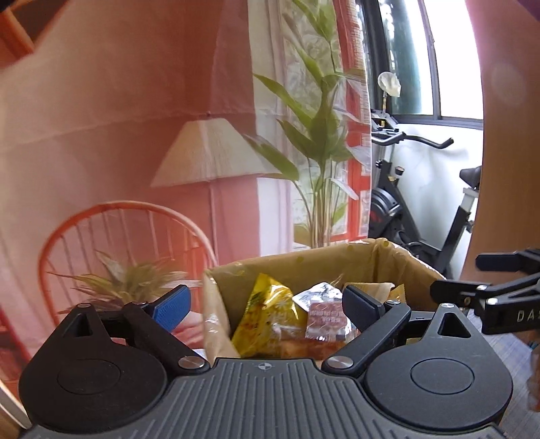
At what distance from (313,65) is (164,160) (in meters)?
0.43

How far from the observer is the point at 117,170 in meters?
0.40

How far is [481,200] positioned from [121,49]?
891mm

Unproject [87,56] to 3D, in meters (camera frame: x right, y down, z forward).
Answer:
(-0.332, -0.312, 0.296)

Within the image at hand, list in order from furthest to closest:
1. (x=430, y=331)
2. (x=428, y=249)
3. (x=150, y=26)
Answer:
(x=428, y=249), (x=150, y=26), (x=430, y=331)

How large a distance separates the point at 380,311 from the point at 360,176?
687 millimetres

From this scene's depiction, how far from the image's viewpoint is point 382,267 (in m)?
0.38

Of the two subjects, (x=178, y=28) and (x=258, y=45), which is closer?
(x=178, y=28)

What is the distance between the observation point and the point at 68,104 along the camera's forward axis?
30.9 cm

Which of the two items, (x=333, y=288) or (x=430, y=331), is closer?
(x=430, y=331)

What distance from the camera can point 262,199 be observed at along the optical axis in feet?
1.87

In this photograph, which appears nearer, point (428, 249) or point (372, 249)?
point (372, 249)

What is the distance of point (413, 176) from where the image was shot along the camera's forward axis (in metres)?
1.48

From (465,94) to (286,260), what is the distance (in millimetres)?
1633

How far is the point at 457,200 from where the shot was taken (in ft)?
3.70

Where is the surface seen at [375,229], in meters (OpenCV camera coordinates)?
(0.680, 0.018, 1.502)

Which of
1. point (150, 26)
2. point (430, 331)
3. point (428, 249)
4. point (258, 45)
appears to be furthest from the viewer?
point (428, 249)

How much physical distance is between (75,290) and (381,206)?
1519 mm

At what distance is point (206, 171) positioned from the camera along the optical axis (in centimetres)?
48.4

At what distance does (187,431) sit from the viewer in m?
0.04

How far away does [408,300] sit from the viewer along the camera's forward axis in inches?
12.88

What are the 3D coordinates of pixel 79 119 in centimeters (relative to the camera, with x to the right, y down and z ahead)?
(-33.6, -19.2, 33.1)

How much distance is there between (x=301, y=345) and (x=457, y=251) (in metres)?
1.18
